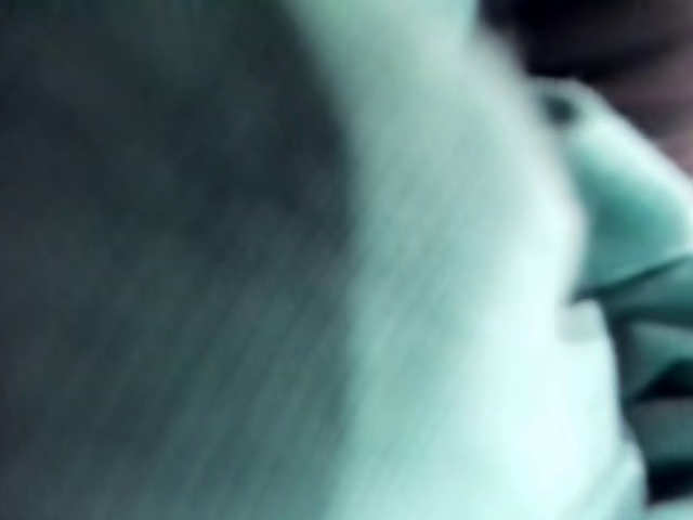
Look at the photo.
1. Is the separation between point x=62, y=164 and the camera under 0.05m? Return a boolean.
true
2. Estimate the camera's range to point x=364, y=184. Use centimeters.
3.9
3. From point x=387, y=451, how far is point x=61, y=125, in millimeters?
48
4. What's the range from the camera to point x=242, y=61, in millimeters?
35
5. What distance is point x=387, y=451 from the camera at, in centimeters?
3.9
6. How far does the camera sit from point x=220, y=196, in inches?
1.4
